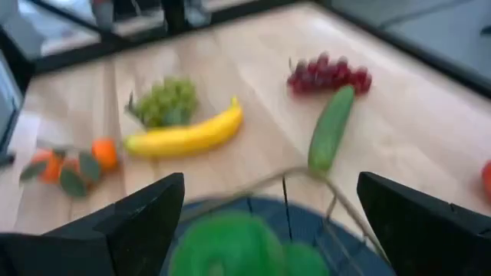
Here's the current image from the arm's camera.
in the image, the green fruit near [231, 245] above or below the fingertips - below
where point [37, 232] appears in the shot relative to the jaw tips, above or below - below
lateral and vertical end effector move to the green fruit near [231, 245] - 0.7 inches left; 1.8 inches down
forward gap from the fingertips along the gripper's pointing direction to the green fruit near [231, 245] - 0.4 inches
